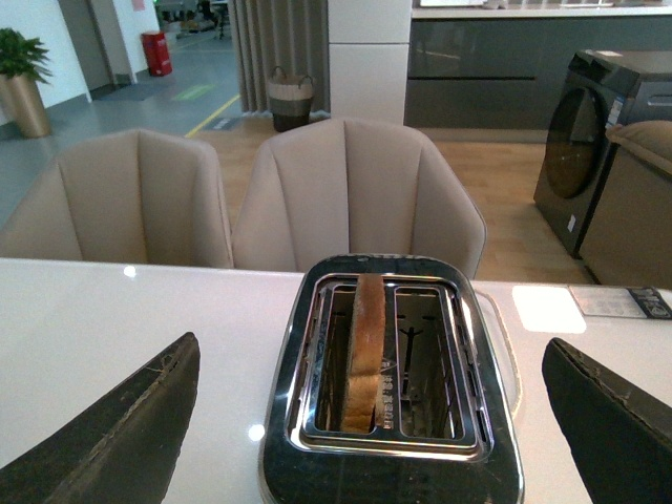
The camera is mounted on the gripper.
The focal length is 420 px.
> Give the horizontal offset in the image from the fingertips to the toaster located at <437, 443>. I need it in centimeters. Digits only. Use signs: + is left.
-5.0
> How far does the TCP still need to travel forward to reach the level of the bread located at <368, 330>, in centimeters? Digits only.
14.0
> Along the approach direction, how far is the toaster located at <437, 443> past the fingertips, in centimeters? Digits only.
7.8
